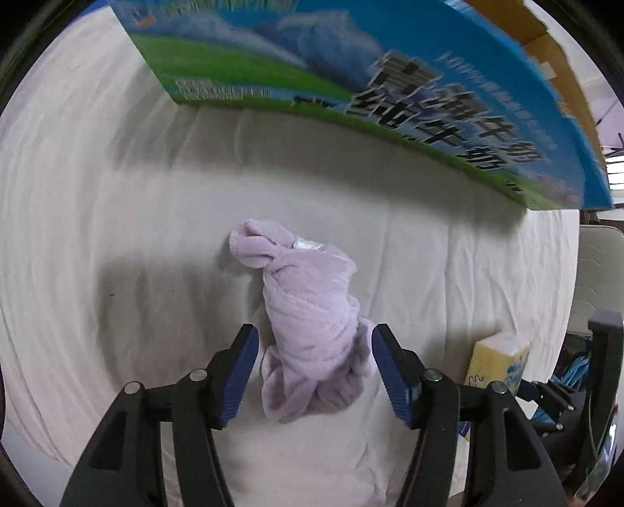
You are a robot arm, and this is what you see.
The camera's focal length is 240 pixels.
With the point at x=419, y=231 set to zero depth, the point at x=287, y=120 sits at -1.4 inches.
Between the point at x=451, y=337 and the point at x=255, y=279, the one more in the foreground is the point at x=255, y=279.
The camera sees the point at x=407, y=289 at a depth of 8.3 inches.
